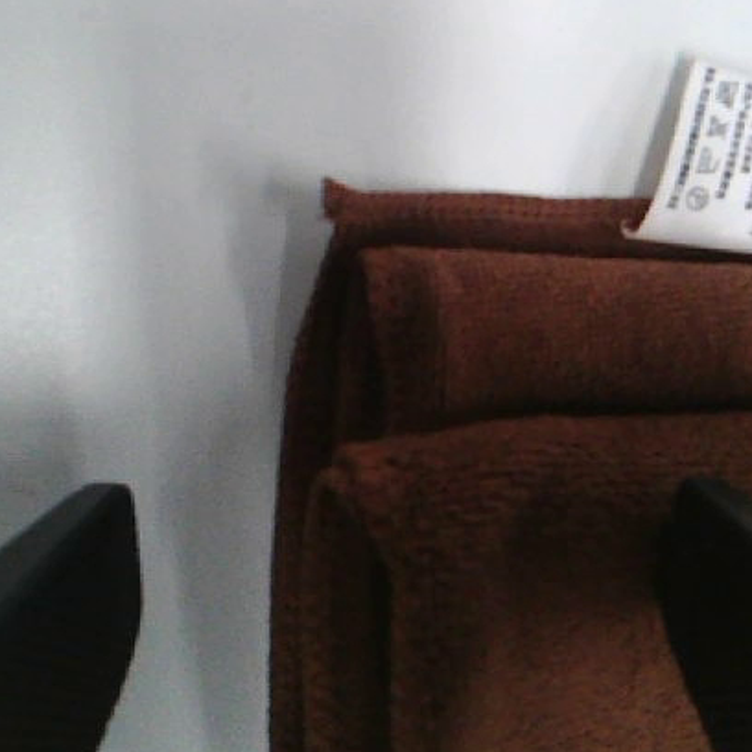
<question>Is the statement 'the white tag seen at <723, 155> is to the right of the gripper, as the camera sees it' true or false?</question>
<answer>true</answer>
<question>Suppose a toy car drives from the white tag seen at <723, 155> straight to the photo's left side. Does it have to cross the middle of the photo?</question>
<answer>yes</answer>
